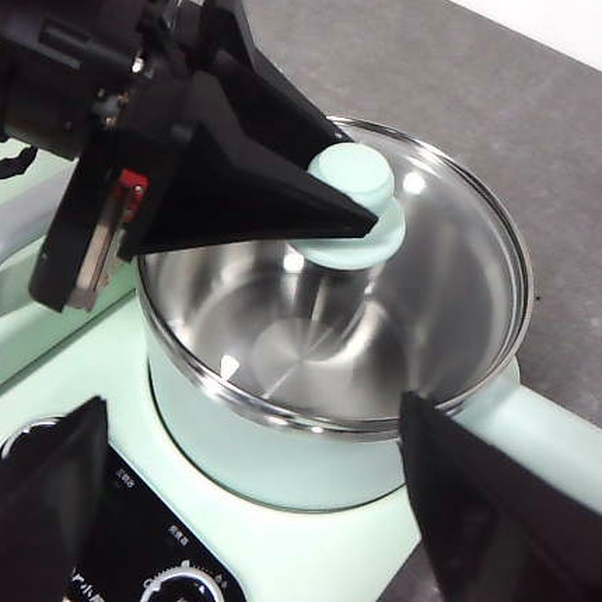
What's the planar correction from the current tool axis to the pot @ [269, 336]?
0.8cm right and 7.5cm down.

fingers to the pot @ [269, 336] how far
18.9cm.

